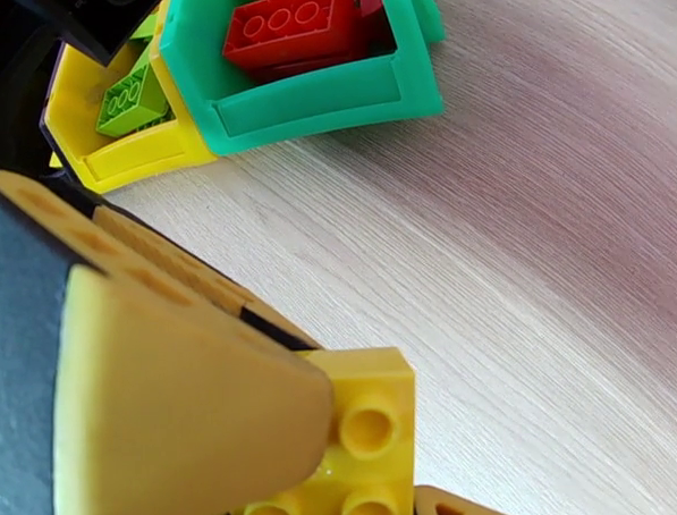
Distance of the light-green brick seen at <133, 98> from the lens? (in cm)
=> 26.4 cm.
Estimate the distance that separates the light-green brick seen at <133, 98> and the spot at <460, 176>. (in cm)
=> 20.0 cm.
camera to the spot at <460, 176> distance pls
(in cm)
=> 20.7 cm.
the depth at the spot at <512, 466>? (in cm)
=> 17.5 cm.
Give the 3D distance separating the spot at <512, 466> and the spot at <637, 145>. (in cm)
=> 14.6 cm.
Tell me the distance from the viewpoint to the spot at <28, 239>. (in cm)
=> 4.1 cm.
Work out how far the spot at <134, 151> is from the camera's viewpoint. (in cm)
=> 25.9 cm.
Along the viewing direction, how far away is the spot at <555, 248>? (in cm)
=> 18.3 cm.
